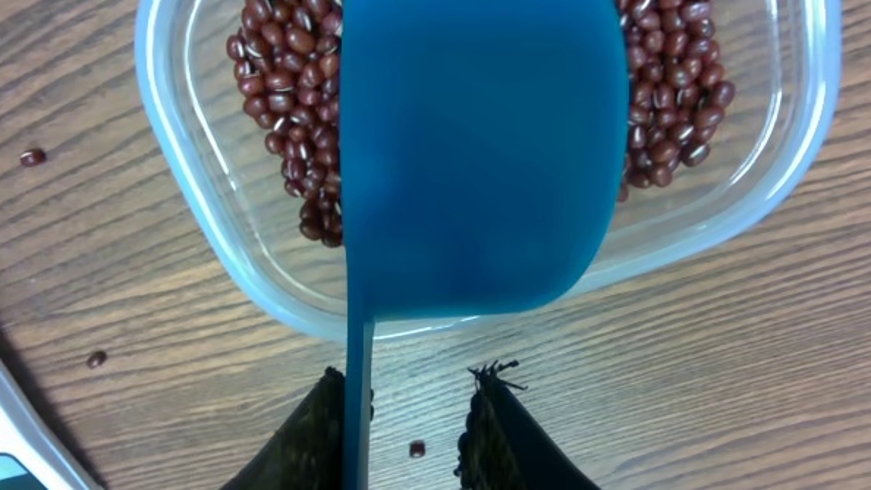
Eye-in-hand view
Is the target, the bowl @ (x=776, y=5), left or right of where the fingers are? Right, I think.
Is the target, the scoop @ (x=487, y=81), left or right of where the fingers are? Right, I think.
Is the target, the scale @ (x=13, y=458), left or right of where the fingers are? Left, I think.
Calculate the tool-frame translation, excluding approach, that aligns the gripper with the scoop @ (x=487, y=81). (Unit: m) Go 0.02 meters right and 0.05 meters up.
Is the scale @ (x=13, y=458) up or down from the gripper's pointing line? It's down.
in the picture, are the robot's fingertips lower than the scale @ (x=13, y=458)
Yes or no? No.
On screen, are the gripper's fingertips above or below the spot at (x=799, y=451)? The gripper's fingertips appear above the spot at (x=799, y=451) in the frame.
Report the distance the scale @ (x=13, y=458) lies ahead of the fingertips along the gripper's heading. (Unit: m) 0.08 meters forward.
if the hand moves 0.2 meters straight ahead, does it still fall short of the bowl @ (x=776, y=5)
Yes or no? no
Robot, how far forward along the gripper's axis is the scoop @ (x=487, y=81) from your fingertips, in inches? About 2 inches.
